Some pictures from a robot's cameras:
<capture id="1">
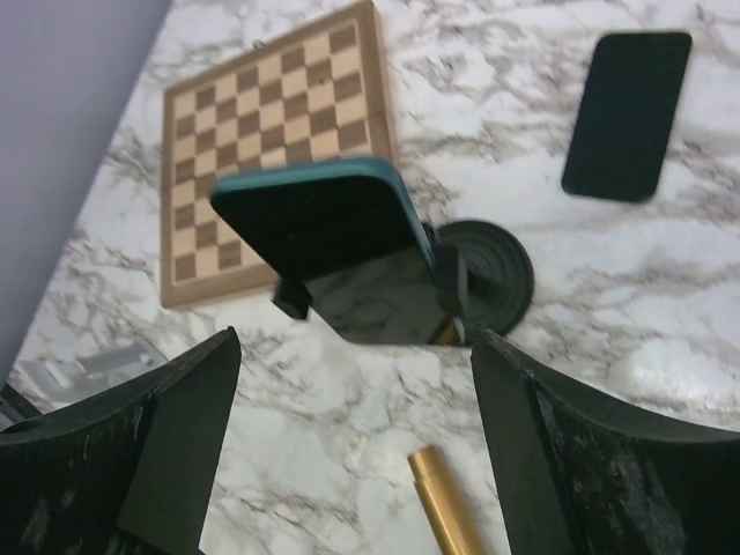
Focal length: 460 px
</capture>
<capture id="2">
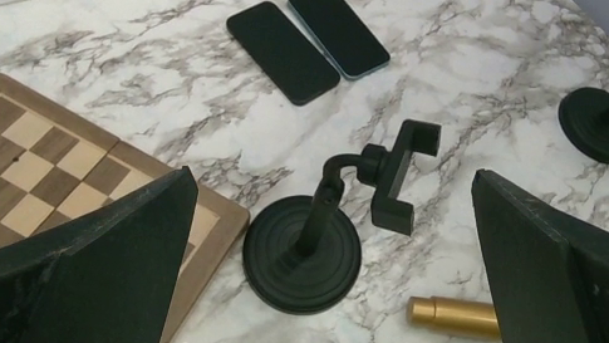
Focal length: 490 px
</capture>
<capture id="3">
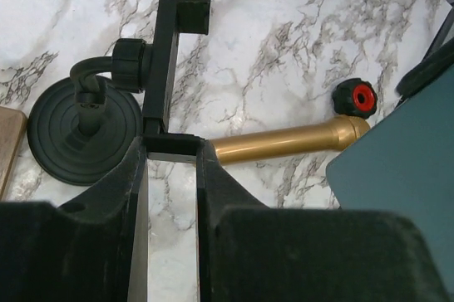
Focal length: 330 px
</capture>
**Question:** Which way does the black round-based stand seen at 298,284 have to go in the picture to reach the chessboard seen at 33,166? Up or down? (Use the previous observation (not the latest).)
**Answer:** Up

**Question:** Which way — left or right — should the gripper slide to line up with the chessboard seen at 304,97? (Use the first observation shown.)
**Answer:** Left

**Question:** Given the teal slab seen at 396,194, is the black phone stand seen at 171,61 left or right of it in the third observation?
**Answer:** Left

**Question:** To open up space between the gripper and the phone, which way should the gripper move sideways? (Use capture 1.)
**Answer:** Left

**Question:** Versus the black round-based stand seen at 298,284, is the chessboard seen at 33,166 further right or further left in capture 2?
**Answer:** Left

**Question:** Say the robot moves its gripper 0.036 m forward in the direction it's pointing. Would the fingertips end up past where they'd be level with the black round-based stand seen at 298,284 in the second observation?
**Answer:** No

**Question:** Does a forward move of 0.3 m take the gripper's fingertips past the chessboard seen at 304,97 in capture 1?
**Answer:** No

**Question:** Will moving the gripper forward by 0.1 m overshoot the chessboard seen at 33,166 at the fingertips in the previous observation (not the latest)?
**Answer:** No

